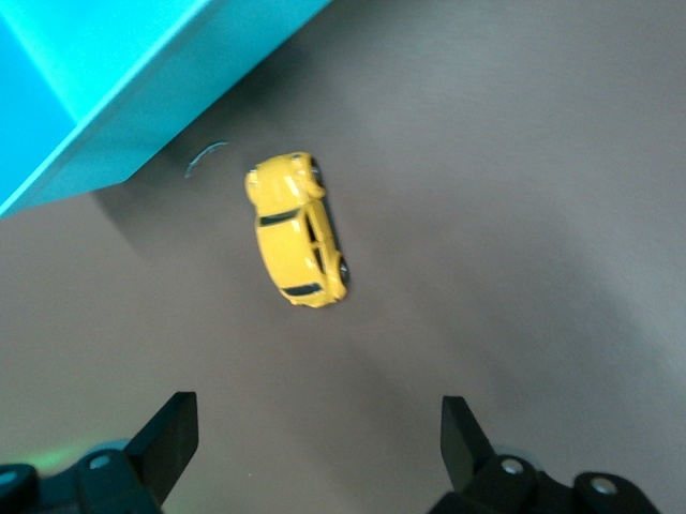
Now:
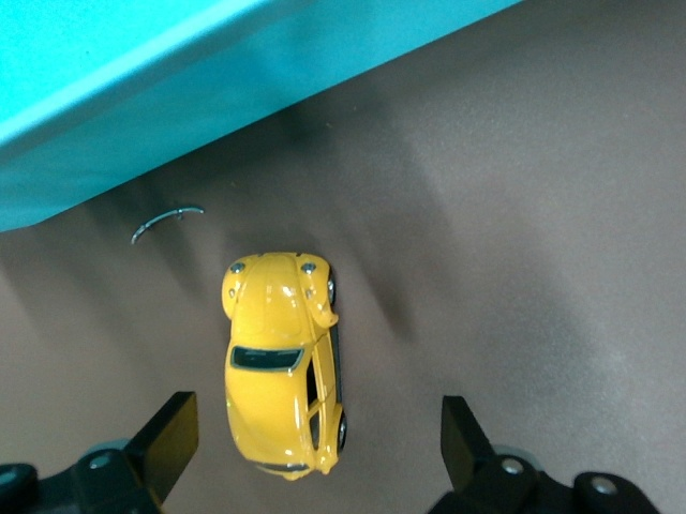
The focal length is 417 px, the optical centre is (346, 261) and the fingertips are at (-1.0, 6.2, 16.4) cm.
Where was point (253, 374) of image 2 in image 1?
[272, 226]
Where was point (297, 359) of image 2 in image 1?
[297, 213]
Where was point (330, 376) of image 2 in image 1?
[326, 229]
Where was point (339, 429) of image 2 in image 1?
[340, 266]
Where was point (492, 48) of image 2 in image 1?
out of view
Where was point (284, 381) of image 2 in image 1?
[291, 226]
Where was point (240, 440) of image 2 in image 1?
[273, 271]
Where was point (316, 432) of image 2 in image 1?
[321, 261]
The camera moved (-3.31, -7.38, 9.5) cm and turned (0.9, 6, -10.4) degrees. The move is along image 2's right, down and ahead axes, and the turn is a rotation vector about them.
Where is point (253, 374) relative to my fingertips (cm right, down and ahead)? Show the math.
Same point in image 1: (272, 226)
Lens distortion: small
Without the rotation = (272, 226) rotated by (-0.9, -6, 10.4) degrees = (234, 215)
Disparity in y = 215 - 374 = -159 px
Pixels from centre = 215 - 261 = -46 px
Depth = (focal length * move down - pixels from centre * move ahead) / disparity = (417 * (-7.38) - (-46) * 9.5) / (-159) = (-3077.46 - (-437)) / (-159) = -2640.46 / (-159) = 16.6 cm
Right of the camera = (x - centre x) * depth / focal length = (253 - 346) * 16.6 / 417 = -3.7 cm
Down from the camera = (y - centre y) * depth / focal length = (374 - 261) * 16.6 / 417 = 4.5 cm
Offset = (right, down, depth) - fingertips = (-3.7, 4.5, 16.6) - (-1.0, 6.2, 16.4) = (-2.7, -1.7, 0.2) cm
Between the fingers? maybe
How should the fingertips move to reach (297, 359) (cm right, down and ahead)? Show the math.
Same point in image 1: (297, 213)
Lens distortion: small
Without the rotation = (297, 213) rotated by (-0.9, -6, 10.4) degrees = (261, 207)
Disparity in y = 207 - 359 = -152 px
Pixels from centre = 207 - 261 = -54 px
Depth = (focal length * move down - pixels from centre * move ahead) / disparity = (417 * (-7.38) - (-54) * 9.5) / (-152) = (-3077.46 - (-513)) / (-152) = -2564.46 / (-152) = 16.9 cm
Right of the camera = (x - centre x) * depth / focal length = (297 - 346) * 16.9 / 417 = -2.0 cm
Down from the camera = (y - centre y) * depth / focal length = (359 - 261) * 16.9 / 417 = 4.0 cm
Offset = (right, down, depth) - fingertips = (-2.0, 4.0, 16.9) - (-1.0, 6.2, 16.4) = (-1.0, -2.2, 0.5) cm
Between the fingers? no
